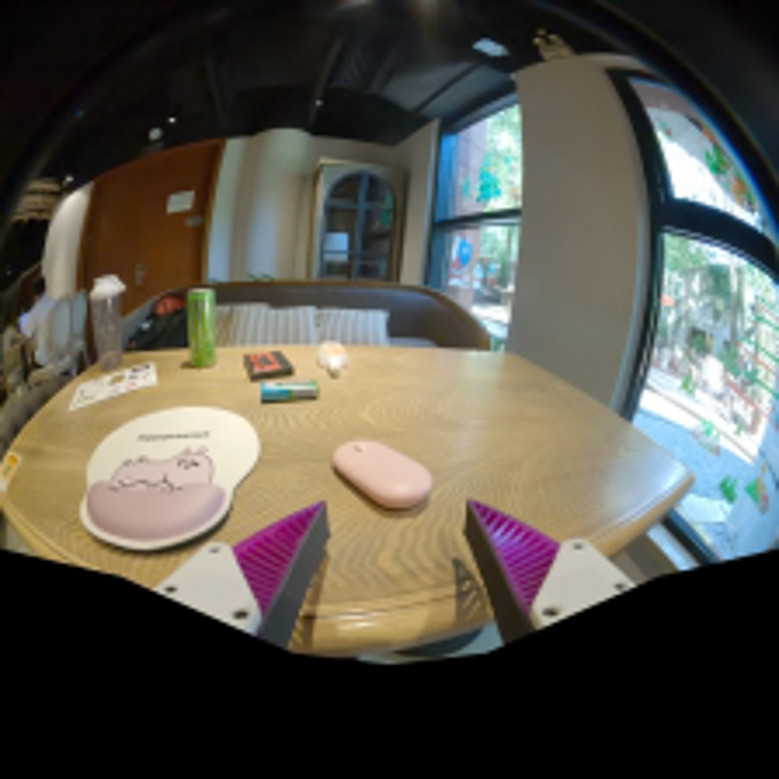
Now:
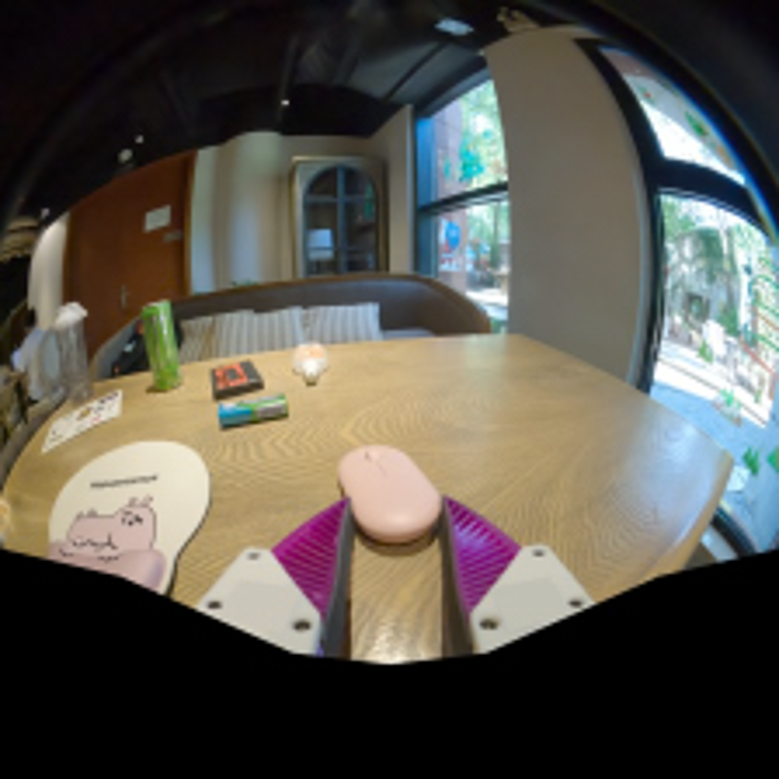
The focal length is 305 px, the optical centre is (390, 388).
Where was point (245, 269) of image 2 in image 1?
[261, 263]
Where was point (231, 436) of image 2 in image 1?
[270, 409]
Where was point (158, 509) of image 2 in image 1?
[213, 457]
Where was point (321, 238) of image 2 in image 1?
[338, 241]
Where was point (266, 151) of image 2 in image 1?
[293, 149]
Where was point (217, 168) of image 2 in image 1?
[244, 160]
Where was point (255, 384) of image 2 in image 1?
[287, 370]
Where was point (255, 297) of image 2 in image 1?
[273, 292]
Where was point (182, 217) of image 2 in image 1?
[205, 204]
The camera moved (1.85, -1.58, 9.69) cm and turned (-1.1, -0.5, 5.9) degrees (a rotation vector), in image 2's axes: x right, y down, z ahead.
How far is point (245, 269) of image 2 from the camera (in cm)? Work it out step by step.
In image 1: (261, 263)
Lens distortion: too large to triangulate
Depth by eye ≈ 255.5 cm
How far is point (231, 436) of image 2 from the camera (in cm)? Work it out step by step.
In image 1: (270, 409)
Lens distortion: too large to triangulate
Depth by eye ≈ 29.7 cm
